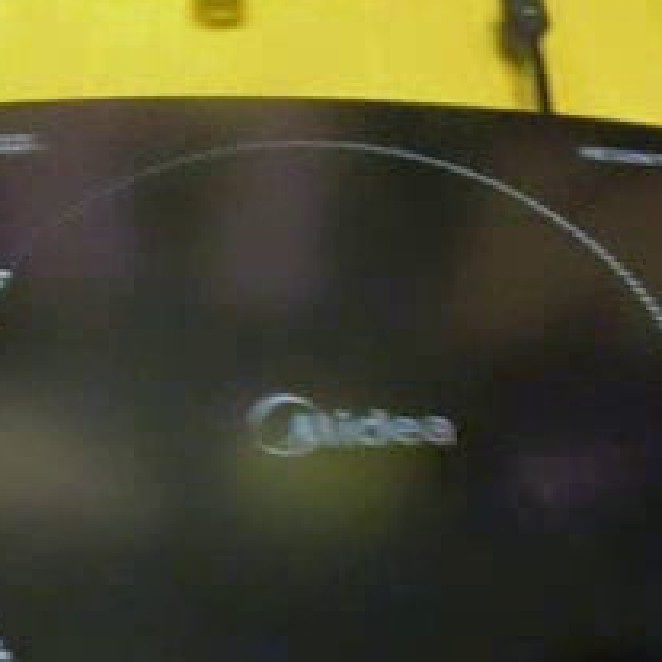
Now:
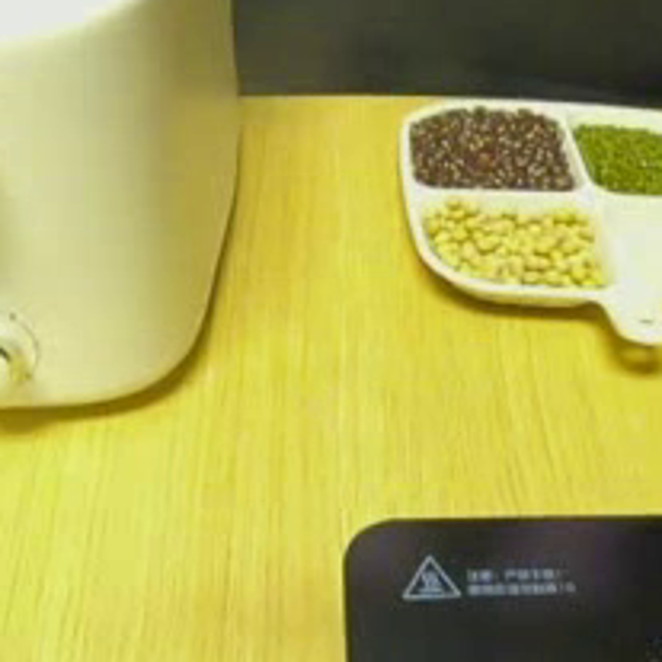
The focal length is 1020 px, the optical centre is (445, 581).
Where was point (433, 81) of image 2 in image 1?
out of view
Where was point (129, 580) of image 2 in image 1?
out of view
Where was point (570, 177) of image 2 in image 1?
out of view
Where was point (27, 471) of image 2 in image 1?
out of view
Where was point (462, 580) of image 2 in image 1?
out of view
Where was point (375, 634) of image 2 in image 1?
out of view
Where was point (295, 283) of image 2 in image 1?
out of view
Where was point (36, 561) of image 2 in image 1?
out of view
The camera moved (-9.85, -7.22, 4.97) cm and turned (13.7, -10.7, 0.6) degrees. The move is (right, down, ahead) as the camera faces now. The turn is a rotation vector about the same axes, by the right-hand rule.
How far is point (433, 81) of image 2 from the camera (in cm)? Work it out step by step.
Same point in image 1: out of view, so can't triangulate
Depth ~ 48.4 cm
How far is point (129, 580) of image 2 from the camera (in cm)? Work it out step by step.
Same point in image 1: out of view, so can't triangulate
Depth ~ 28.9 cm
